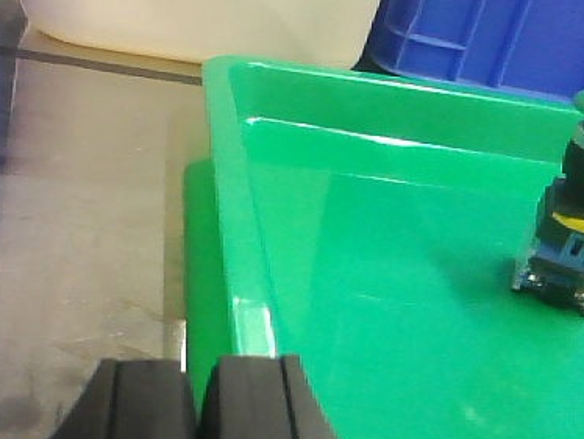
At what distance from the camera does the point at (x=144, y=274) appear in metres? Just the number.
0.261
At what distance from the camera does the point at (x=288, y=372) appear in metres? Just the number.
0.104
At what distance from the camera does the point at (x=464, y=42) appear in metres? Just the number.
0.522
At what distance from the camera does the point at (x=35, y=289) appear in metres? Just the number.
0.239
At what distance from the camera does the point at (x=511, y=233) appear in metres? Just the number.
0.360
